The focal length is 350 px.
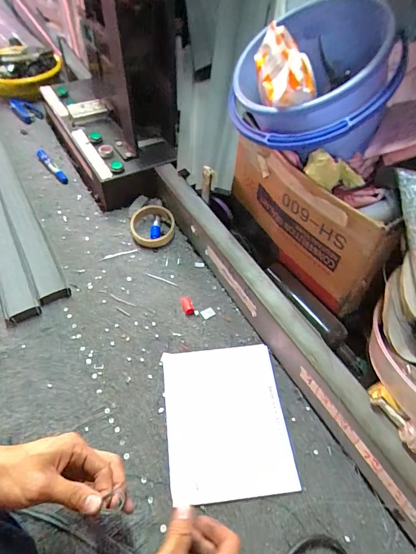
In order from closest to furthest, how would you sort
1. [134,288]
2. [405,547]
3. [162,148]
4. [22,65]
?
[405,547]
[134,288]
[162,148]
[22,65]

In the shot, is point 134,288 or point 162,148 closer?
point 134,288

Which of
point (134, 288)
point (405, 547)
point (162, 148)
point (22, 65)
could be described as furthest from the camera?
point (22, 65)

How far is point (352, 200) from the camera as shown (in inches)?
18.83

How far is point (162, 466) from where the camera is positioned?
1.486ft

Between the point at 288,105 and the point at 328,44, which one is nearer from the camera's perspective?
the point at 288,105

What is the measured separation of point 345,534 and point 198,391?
24.8 cm

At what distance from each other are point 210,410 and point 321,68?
55.1 cm

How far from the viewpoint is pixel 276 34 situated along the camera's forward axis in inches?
16.05

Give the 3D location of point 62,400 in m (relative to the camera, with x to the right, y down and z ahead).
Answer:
(-0.210, 0.178, 0.502)

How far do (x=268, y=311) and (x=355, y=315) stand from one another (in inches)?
6.44

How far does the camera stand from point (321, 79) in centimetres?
55.7

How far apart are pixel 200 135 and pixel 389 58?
399 mm

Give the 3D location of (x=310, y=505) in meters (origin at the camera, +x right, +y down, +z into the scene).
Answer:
(0.128, 0.284, 0.432)

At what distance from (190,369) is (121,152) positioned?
1.651 ft

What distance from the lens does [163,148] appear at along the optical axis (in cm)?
80.9

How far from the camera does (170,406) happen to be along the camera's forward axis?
19.79 inches

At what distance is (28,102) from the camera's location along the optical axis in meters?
1.055

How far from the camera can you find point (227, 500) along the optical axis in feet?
1.417

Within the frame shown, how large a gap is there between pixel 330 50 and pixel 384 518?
64.7 centimetres

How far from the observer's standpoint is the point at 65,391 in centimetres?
51.0

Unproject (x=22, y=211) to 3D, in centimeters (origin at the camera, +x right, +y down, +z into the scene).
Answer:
(-40.6, -14.2, 76.0)

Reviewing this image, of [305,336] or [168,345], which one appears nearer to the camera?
[305,336]
